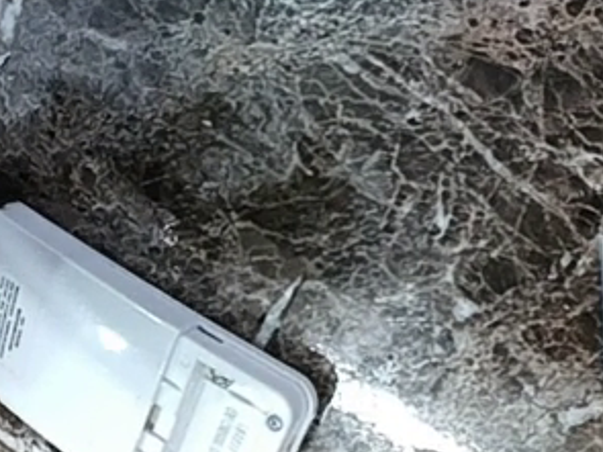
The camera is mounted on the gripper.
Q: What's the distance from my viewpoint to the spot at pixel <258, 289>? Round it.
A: 7 in.
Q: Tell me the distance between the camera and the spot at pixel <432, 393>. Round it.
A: 6 in.
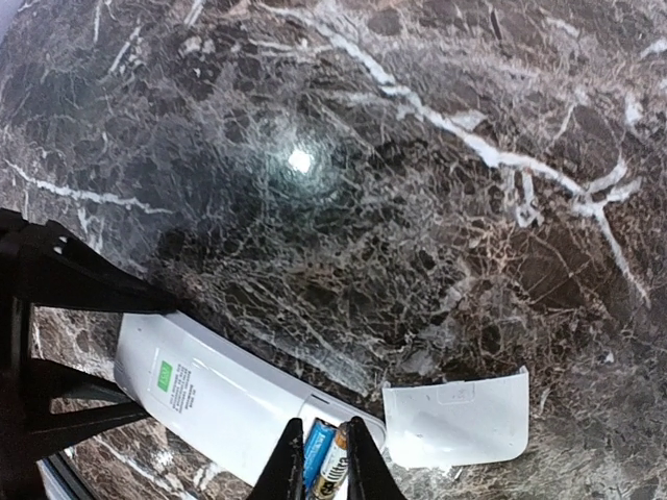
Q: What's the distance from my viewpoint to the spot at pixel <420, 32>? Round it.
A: 5 in.
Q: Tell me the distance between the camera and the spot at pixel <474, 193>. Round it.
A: 5 in.
